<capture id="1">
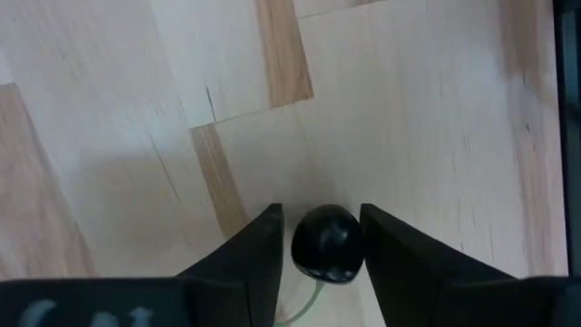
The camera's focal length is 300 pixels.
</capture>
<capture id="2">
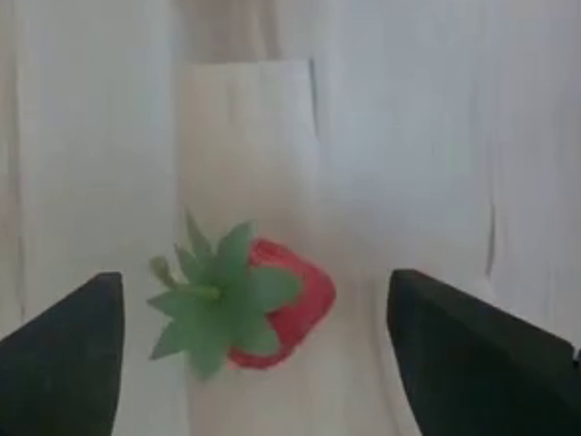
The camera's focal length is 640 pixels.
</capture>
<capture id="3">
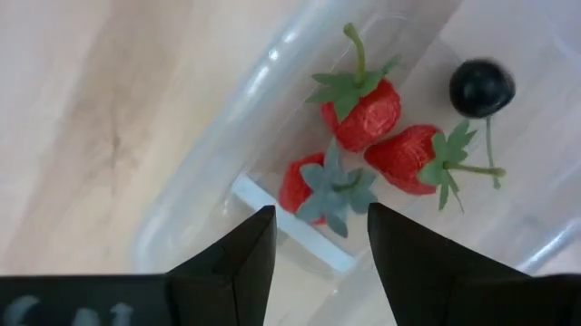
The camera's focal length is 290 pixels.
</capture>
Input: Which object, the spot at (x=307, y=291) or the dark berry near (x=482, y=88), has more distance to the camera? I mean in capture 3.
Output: That would be the spot at (x=307, y=291).
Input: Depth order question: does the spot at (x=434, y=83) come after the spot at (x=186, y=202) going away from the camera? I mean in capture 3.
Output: No
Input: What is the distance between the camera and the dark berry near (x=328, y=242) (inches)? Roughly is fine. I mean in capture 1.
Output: I'd estimate 4 inches.
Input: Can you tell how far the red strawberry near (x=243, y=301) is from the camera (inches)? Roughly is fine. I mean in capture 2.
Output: 7 inches from the camera.
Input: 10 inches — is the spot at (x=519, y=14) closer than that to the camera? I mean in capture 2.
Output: Yes
